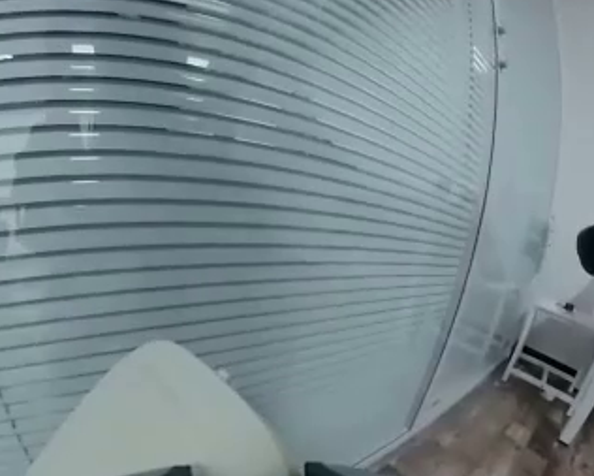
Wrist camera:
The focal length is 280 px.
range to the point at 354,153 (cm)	38.8
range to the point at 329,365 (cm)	42.6
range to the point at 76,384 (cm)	19.6
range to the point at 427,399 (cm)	76.2
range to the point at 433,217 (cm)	54.8
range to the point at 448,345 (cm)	74.5
